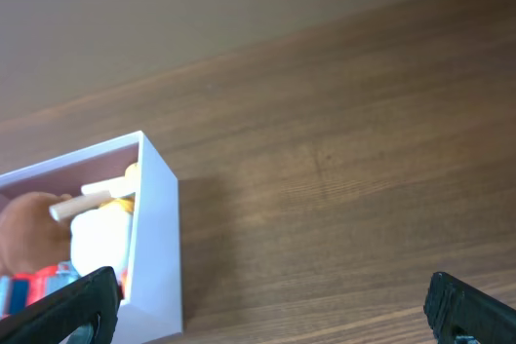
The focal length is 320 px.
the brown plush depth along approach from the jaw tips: 0.172 m
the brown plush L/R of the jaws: left
